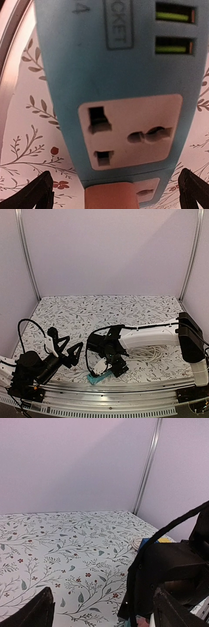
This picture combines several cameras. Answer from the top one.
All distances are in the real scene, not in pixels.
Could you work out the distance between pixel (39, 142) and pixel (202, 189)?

around 10.2 centimeters

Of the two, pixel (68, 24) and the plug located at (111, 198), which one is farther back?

the plug located at (111, 198)

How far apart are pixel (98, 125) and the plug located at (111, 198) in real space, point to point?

around 4.0 centimeters

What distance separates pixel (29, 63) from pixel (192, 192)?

around 11.5 centimeters

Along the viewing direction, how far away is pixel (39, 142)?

around 9.0 centimeters

